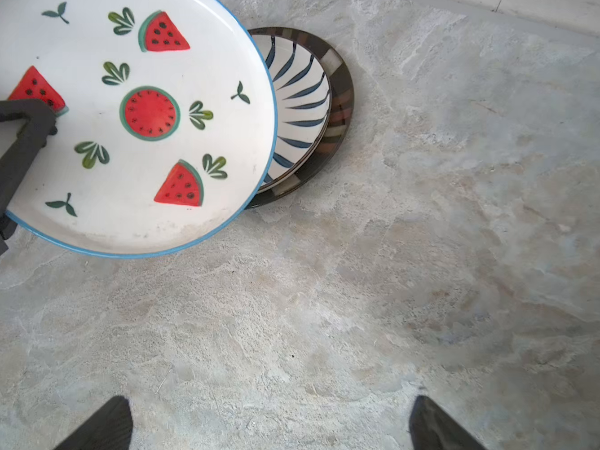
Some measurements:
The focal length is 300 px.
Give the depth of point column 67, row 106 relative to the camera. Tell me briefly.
Maybe 19.2 centimeters.
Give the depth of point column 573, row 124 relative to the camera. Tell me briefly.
Maybe 29.8 centimeters.
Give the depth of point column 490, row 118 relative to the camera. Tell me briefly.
Maybe 31.1 centimeters.
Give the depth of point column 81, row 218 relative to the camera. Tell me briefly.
Maybe 17.8 centimeters.
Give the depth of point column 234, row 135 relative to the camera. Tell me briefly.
Maybe 22.7 centimeters.
